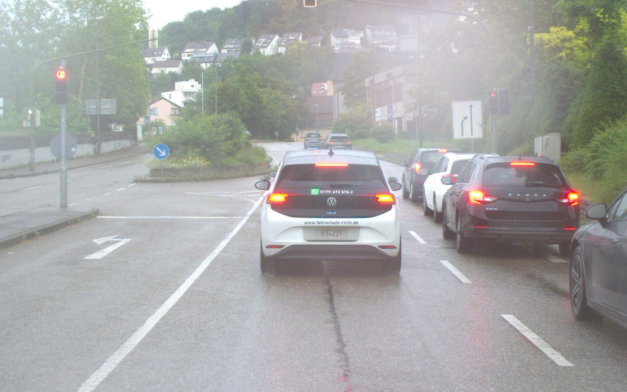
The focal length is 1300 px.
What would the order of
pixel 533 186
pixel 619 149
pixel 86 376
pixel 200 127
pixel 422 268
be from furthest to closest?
pixel 200 127 > pixel 619 149 > pixel 533 186 > pixel 422 268 > pixel 86 376

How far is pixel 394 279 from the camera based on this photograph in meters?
15.9

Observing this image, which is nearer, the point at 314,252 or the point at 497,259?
the point at 314,252

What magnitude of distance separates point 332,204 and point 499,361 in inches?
239

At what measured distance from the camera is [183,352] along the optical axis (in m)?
10.2

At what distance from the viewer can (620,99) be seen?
126ft

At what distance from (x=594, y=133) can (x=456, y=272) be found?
23318 millimetres

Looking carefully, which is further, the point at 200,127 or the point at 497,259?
the point at 200,127

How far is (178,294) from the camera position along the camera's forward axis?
551 inches

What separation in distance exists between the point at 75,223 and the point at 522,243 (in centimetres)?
954

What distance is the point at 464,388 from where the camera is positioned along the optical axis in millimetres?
8600

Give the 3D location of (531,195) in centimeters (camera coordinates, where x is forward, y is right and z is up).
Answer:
(1861, 312, 1)

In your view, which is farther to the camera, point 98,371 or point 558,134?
point 558,134

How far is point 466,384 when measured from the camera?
8690 mm

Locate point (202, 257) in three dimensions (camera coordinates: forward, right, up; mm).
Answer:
(18931, -1616, -882)

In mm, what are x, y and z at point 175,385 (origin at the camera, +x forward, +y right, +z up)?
(8707, -923, -1258)

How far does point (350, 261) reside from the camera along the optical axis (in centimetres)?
1557

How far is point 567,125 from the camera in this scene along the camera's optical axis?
4188 cm

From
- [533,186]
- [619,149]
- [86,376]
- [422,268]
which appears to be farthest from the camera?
[619,149]

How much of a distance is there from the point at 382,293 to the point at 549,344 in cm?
408

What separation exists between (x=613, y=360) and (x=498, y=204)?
28.7ft

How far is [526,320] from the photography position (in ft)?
39.7

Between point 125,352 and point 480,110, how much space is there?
44.8 metres
